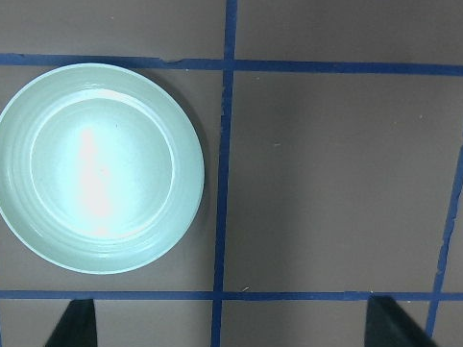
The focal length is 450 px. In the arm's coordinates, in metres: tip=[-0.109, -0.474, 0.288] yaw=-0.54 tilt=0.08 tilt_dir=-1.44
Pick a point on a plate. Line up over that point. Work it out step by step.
Plate: at (95, 160)
Where the gripper would land: (202, 163)
Gap right in the picture ≈ -0.102 m
Gap up in the picture ≈ 0.004 m
Picture right, in the arm's axes = (cos(yaw), sin(yaw)) = (cos(-0.54), sin(-0.54)) = (0.858, -0.514)
Picture up, in the arm's axes = (-sin(yaw), cos(yaw)) = (0.514, 0.858)
Move = gap right × picture right + gap up × picture up = -0.102 × (0.858, -0.514) + 0.004 × (0.514, 0.858) = (-0.085, 0.056) m
New position = tip + move = (-0.109, -0.474) + (-0.085, 0.056) = (-0.194, -0.418) m
Distance to move = √((-0.085)² + 0.056²) = 0.102 m
Lined up to begin with (within 0.02 m)? 0.102 ≥ 0.02, so no
